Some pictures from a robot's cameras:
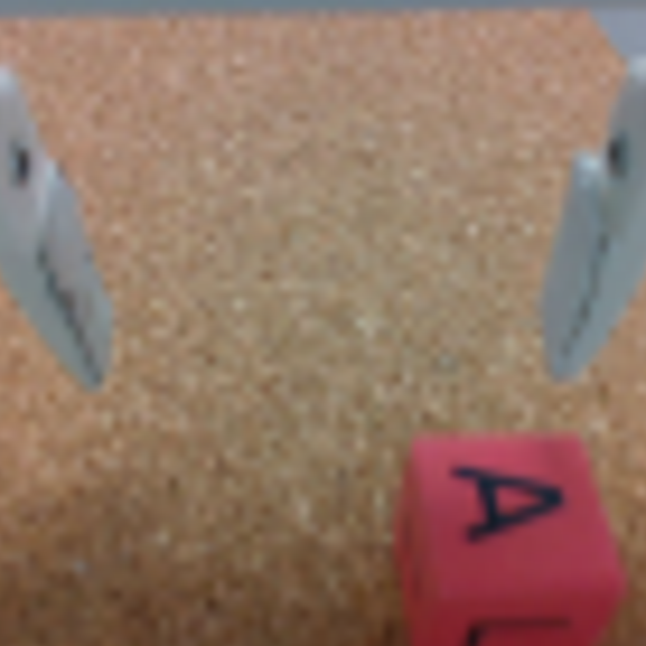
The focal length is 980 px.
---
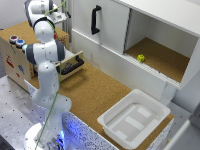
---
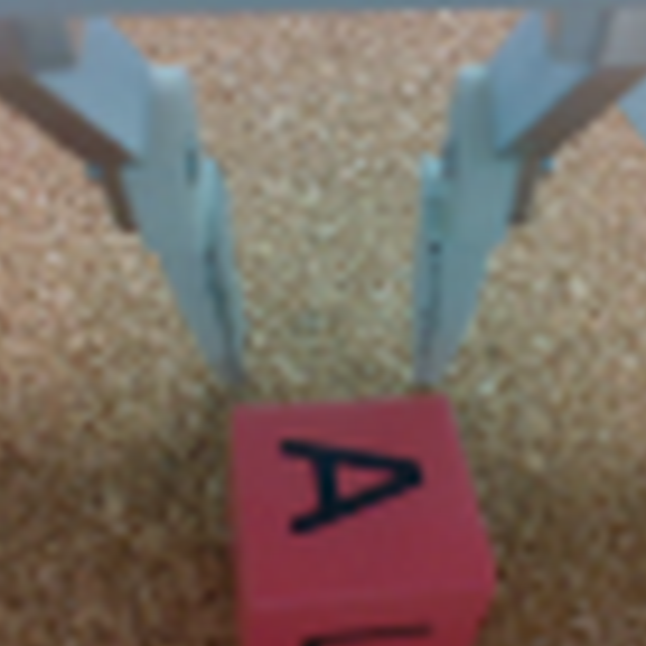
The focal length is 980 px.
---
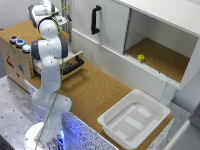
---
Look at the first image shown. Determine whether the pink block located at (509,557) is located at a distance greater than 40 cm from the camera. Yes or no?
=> no
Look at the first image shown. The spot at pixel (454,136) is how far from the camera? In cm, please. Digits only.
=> 33.0
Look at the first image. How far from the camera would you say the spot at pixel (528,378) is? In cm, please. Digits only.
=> 25.8
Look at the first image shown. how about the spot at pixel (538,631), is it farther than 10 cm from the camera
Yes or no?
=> yes
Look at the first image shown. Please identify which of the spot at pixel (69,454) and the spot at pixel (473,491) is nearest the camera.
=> spot at pixel (473,491)
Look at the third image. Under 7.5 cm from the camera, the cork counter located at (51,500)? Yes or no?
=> no
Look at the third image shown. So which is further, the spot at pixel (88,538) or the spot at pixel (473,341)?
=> spot at pixel (473,341)
